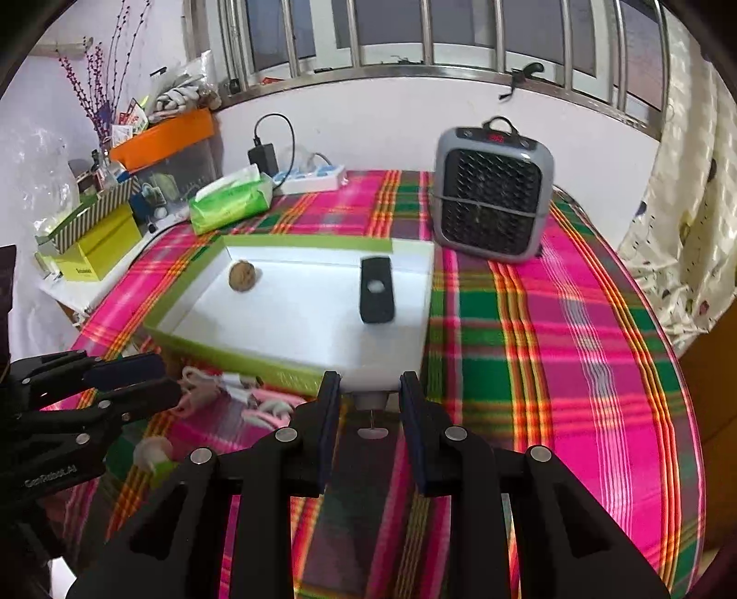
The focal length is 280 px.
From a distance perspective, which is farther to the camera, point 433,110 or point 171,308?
point 433,110

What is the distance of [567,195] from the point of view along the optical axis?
42.7cm

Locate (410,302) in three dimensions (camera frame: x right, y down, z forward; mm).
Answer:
(37, -5, 240)

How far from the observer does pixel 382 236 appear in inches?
12.87

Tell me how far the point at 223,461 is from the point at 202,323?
21.4cm

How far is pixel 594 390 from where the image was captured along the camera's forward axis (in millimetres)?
160

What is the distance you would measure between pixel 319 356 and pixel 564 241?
1.126ft

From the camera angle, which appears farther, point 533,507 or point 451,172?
point 451,172

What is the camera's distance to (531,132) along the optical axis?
1.303ft

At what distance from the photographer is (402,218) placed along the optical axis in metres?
0.36

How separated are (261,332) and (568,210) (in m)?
0.50

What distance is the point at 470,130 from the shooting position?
20.9cm

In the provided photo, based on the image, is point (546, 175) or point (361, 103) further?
point (361, 103)

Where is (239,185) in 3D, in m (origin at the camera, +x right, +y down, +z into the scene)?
(-0.205, -0.198, 0.392)

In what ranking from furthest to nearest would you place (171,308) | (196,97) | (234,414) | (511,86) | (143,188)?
(143,188) → (196,97) → (511,86) → (171,308) → (234,414)

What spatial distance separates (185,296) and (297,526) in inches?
9.43

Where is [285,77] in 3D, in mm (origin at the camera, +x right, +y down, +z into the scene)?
(-196, -561, 494)

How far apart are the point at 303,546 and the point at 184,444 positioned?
114 mm

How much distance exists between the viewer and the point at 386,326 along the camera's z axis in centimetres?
22.5

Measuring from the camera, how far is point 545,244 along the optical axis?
300 mm

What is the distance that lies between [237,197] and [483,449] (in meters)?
0.46

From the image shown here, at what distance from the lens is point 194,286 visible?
0.862 ft

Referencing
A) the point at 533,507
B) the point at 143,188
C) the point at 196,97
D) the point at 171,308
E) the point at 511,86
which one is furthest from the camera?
the point at 143,188
